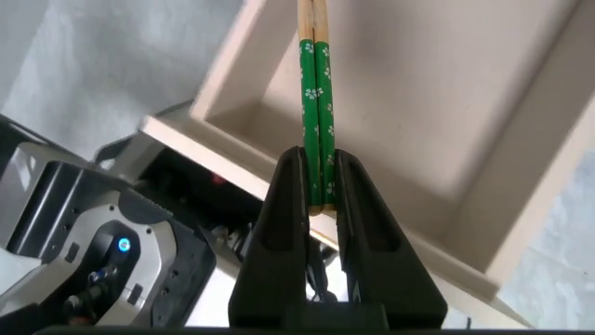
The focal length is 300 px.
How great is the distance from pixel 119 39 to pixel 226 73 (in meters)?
0.751

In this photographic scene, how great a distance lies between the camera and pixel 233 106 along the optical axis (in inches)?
15.57

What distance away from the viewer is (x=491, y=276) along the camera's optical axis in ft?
0.866

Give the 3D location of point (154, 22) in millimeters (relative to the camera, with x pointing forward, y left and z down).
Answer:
(872, 405, -411)

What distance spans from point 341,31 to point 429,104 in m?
0.163

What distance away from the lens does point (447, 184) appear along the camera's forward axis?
42.3 cm

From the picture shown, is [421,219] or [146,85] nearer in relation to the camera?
[421,219]

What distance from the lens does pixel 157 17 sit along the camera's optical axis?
2.852 ft

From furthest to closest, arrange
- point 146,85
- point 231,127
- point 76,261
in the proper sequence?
point 146,85 → point 231,127 → point 76,261

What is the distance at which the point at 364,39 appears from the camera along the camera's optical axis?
17.05 inches

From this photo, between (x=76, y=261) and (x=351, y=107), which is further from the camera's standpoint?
(x=351, y=107)

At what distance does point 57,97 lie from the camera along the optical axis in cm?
95.5

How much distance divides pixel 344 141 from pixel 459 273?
239 mm

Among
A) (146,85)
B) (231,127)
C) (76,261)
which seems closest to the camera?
(76,261)

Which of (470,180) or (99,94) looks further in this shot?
(99,94)

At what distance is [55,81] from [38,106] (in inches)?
3.91

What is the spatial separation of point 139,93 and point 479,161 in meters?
0.873

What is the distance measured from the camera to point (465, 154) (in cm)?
41.4

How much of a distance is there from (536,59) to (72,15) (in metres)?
1.162

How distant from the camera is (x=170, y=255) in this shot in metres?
0.301

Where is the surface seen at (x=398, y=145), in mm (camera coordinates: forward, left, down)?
(436, -146, -29)

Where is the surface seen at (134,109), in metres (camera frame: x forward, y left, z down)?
(0.910, 0.483, -0.170)

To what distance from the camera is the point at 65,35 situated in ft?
3.051
